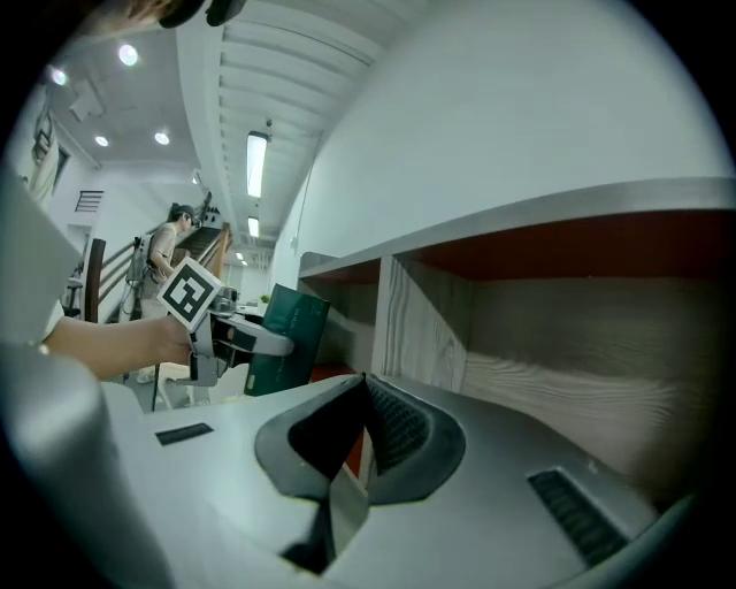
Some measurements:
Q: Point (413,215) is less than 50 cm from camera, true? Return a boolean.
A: true
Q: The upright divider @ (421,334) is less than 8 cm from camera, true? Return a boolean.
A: false
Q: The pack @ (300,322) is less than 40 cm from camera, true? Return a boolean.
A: true
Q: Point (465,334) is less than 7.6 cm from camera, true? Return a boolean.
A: false
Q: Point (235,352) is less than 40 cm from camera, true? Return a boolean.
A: true
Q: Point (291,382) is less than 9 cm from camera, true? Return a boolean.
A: false
